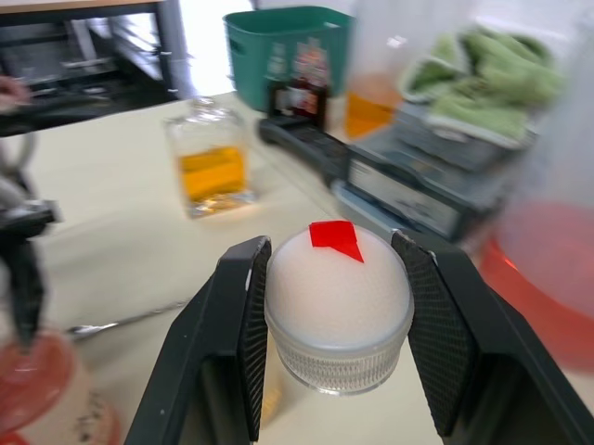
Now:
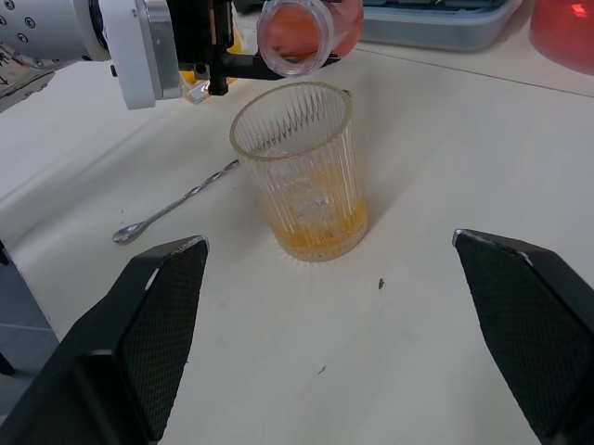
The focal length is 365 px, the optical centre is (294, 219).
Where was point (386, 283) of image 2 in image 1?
out of view
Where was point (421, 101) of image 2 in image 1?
hidden
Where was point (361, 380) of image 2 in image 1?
out of view
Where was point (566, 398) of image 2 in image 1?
on the gripper
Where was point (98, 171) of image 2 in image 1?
[81, 254]
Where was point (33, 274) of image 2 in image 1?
out of view
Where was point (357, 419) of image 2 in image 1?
out of view
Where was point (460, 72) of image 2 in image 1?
hidden
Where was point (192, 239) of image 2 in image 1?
on the gripper
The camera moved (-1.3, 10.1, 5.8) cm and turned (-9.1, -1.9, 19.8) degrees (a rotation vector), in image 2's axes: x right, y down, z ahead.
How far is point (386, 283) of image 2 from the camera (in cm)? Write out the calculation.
Same point in image 1: out of view, so can't triangulate
Estimated depth ≈ 22.0 cm
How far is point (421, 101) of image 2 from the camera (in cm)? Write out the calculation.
Same point in image 1: hidden, so can't triangulate
Estimated depth ≈ 31.9 cm
